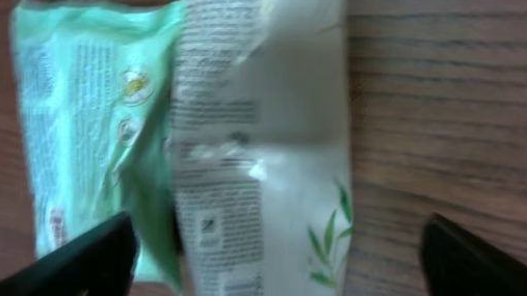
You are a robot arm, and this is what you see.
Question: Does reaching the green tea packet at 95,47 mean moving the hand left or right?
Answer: Should be left.

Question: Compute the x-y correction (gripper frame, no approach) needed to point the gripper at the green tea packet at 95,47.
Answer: The gripper should go 2.6 inches left and 1.6 inches up.

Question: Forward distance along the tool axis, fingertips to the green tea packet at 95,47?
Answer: That'd be 1.9 inches.

